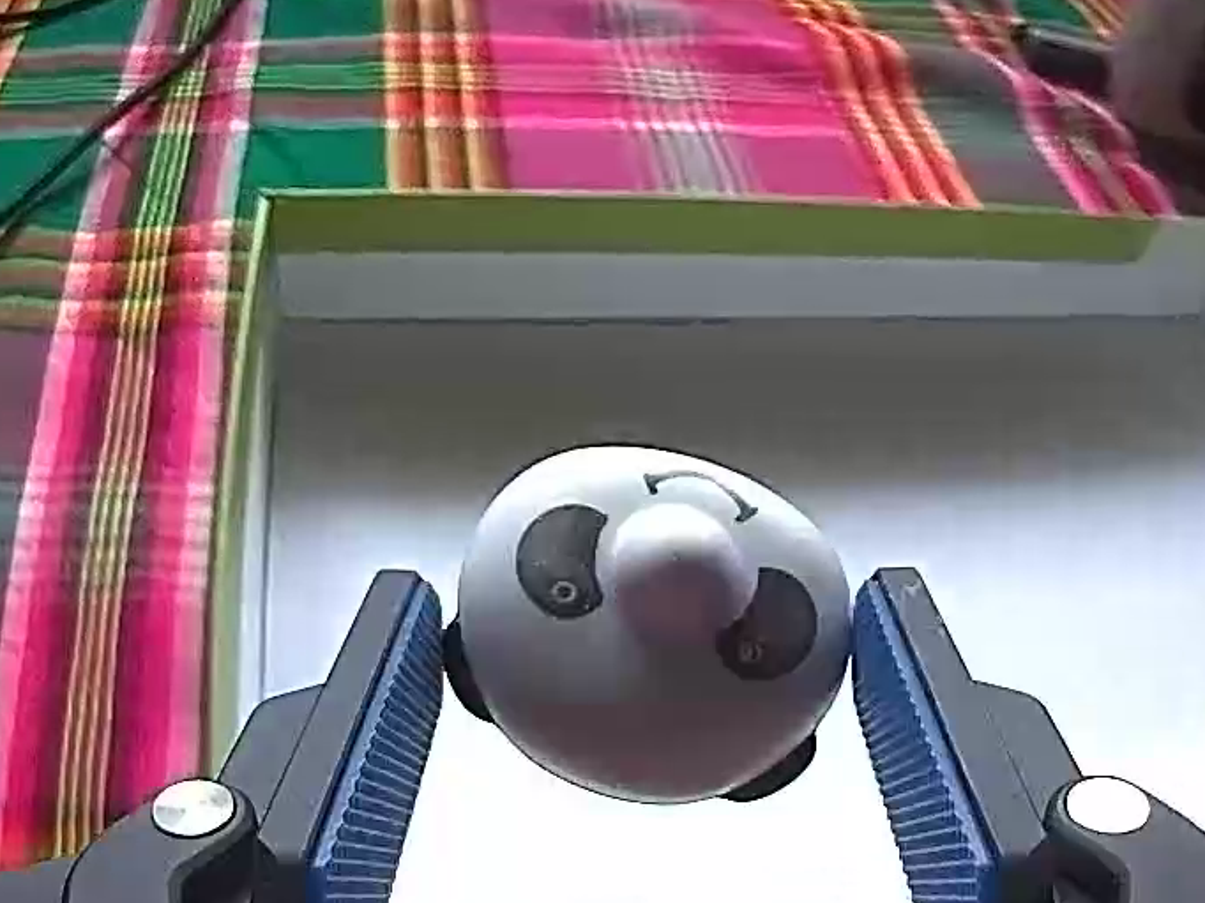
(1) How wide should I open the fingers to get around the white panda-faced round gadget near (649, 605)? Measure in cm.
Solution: 4.4 centimeters
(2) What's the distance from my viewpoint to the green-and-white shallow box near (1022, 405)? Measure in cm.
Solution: 23.8 centimeters
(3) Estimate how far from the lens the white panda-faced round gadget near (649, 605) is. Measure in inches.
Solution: 4.4 inches
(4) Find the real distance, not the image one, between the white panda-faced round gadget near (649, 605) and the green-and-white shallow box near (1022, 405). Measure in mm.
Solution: 154 millimeters
